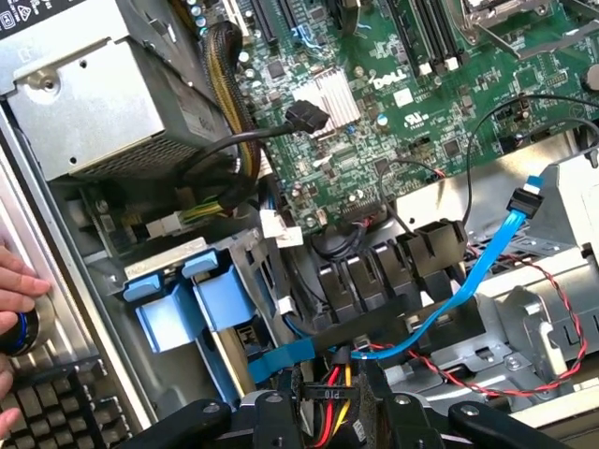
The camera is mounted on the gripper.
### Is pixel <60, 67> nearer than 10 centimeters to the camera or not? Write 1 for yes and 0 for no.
0

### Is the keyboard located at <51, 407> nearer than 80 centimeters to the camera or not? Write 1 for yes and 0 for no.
1

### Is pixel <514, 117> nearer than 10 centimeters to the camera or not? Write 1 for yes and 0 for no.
0

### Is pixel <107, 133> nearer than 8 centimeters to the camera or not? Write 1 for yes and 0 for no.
0

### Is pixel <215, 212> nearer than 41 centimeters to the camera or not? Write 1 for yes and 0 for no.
1

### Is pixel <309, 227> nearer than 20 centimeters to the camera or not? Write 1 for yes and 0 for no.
0

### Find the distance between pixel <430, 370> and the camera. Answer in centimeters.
23.4 centimeters

